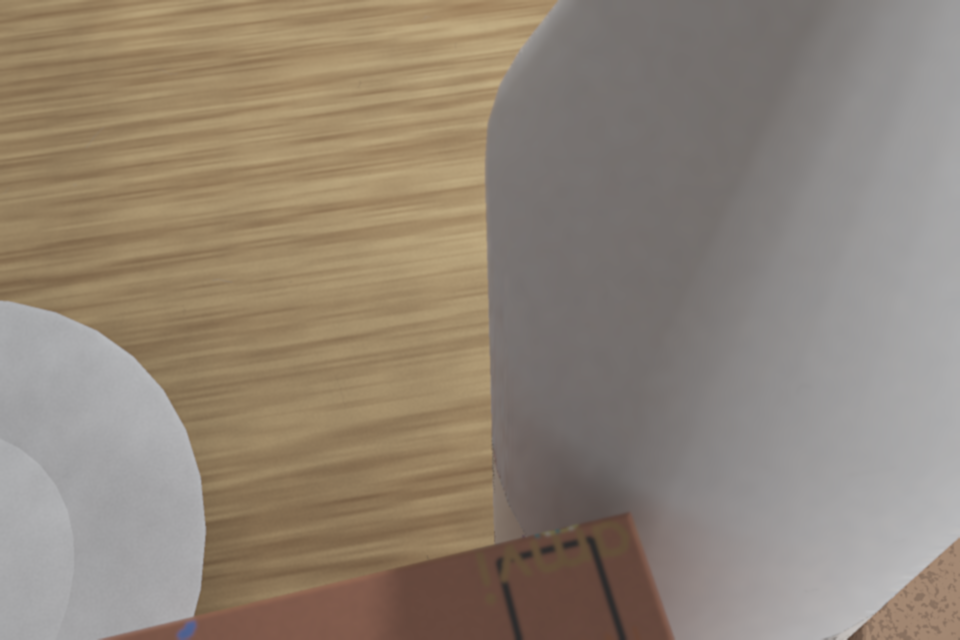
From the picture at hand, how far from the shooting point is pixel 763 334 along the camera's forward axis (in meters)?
0.10

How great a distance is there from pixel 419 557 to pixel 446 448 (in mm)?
43

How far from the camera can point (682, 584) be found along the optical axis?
14.2 cm

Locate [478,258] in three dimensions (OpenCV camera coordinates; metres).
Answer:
(-0.001, -0.026, 0.406)

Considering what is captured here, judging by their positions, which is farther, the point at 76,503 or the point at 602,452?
the point at 76,503

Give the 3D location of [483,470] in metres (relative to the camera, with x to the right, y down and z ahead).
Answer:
(0.001, 0.056, 0.352)

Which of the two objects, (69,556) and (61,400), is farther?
(61,400)

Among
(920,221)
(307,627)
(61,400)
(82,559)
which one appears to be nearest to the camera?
(920,221)

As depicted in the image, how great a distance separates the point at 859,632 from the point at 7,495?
0.29 metres

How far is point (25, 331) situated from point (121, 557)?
0.10 m

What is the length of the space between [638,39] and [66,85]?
1.455 ft

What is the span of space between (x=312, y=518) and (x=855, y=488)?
264mm

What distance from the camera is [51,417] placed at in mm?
358

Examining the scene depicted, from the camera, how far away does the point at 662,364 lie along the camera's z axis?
0.336 ft

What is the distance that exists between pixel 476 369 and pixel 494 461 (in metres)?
0.19

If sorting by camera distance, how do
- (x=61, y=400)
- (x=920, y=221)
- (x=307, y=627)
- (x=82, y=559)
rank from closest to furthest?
(x=920, y=221) < (x=307, y=627) < (x=82, y=559) < (x=61, y=400)

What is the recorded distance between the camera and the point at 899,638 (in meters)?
0.27

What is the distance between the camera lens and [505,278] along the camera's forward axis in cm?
12.3

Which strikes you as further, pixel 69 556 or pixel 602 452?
pixel 69 556

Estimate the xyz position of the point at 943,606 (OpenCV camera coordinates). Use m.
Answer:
(0.131, 0.081, 0.269)

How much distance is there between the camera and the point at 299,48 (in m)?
0.48

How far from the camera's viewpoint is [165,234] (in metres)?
0.42

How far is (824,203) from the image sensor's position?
8.8cm
